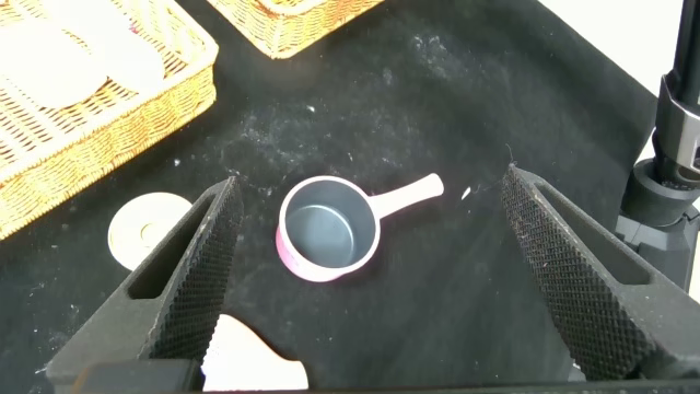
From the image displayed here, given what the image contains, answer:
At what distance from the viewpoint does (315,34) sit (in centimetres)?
44.6

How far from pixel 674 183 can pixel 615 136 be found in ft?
0.377

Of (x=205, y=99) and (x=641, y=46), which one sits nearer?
(x=205, y=99)

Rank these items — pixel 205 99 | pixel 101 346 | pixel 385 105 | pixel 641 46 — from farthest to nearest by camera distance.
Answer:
pixel 641 46 → pixel 385 105 → pixel 205 99 → pixel 101 346

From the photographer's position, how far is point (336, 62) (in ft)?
1.483

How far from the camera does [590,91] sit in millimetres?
595

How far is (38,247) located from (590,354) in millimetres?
355

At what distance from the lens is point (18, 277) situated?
0.265 m

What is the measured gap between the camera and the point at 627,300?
70 mm

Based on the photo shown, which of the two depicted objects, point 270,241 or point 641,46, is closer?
point 270,241

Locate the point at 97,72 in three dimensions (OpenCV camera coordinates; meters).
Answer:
(-0.230, -0.115, 0.329)

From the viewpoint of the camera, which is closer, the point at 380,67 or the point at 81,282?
the point at 81,282

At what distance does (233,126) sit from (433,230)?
0.797ft

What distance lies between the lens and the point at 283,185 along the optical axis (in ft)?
1.181

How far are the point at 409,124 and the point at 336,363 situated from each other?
0.946 ft

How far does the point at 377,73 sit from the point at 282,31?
137mm

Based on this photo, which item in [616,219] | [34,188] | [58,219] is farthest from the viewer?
[616,219]

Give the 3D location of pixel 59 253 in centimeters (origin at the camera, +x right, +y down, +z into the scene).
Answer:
(-22.6, 4.6, 27.9)

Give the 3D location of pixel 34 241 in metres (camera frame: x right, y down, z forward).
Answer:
(-0.245, 0.036, 0.277)

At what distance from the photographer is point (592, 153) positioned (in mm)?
528

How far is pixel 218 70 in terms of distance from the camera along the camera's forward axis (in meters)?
0.393

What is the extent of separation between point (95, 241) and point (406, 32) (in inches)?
18.38

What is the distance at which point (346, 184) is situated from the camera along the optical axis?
32.1 cm
